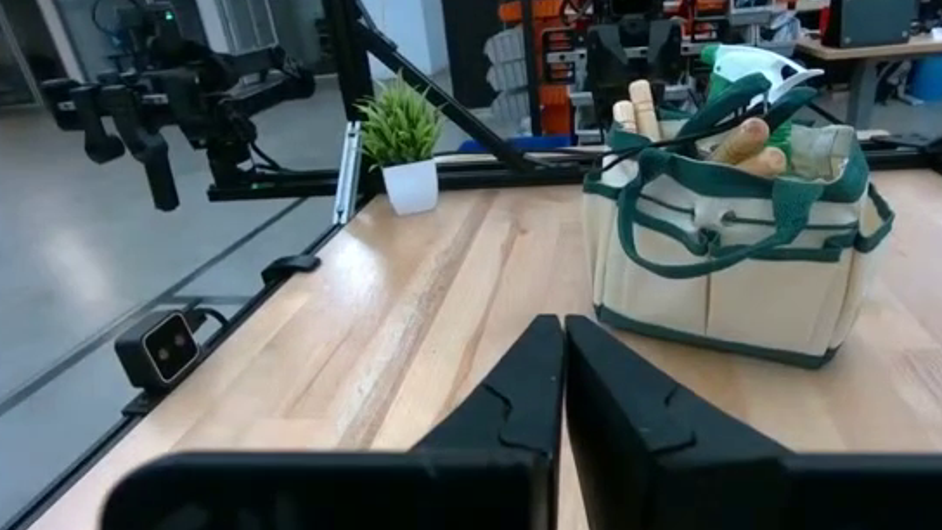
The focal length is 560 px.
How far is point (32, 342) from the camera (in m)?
2.23
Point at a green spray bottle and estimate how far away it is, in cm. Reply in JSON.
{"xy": [736, 61], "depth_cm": 40.5}
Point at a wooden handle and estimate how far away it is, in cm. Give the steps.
Pixel: (745, 142)
Endpoints: (725, 162), (765, 123)
Size in the image = √((765 - 725)² + (162 - 123)²) = 56 px
True size ≈ 3.1 cm
Depth = focal length · true size / size in the image = 560 · 3.1 / 56 = 31.0 cm
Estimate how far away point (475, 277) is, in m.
0.55
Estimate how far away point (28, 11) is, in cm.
414.8
